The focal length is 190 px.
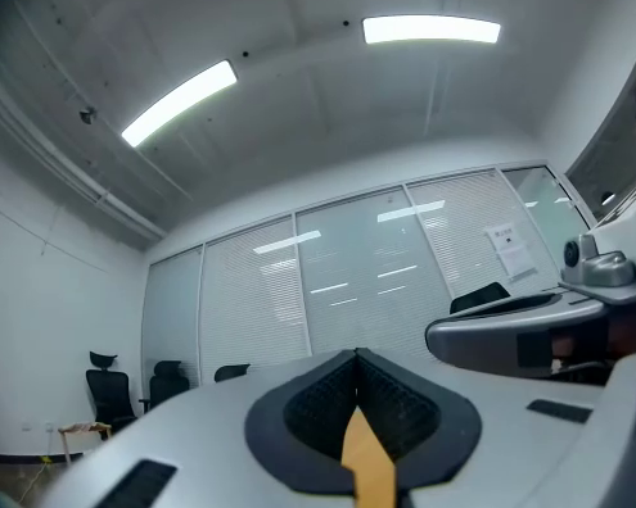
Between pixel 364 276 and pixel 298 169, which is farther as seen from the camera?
pixel 298 169

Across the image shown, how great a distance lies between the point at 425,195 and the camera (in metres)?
1.507

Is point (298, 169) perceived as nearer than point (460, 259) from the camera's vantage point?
No

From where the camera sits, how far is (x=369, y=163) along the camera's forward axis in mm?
1826

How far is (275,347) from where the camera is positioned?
139.9 centimetres

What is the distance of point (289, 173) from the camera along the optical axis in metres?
2.083

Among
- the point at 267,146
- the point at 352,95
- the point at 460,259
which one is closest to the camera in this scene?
the point at 460,259

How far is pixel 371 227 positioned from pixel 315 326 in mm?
899

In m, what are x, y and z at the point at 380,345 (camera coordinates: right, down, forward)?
(0.407, 0.622, 1.183)

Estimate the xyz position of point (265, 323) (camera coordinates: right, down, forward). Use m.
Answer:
(-0.424, 0.551, 1.495)

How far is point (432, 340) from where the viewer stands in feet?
0.362

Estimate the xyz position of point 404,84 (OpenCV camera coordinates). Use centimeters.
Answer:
(92.4, -199.4, 165.2)

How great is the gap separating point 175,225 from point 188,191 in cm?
56.9

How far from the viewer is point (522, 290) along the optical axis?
954 mm

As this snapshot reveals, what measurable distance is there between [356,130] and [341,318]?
215.7cm

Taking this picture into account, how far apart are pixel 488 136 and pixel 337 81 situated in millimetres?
1910

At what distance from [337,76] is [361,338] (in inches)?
100.26

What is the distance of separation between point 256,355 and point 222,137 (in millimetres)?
2512

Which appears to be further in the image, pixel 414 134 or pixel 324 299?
pixel 414 134

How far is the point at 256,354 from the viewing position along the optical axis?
4.645 ft

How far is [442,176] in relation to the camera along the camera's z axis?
4.958 ft

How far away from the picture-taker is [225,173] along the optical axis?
8.098ft

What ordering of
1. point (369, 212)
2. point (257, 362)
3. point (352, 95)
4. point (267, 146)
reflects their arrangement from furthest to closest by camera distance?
point (267, 146), point (352, 95), point (369, 212), point (257, 362)
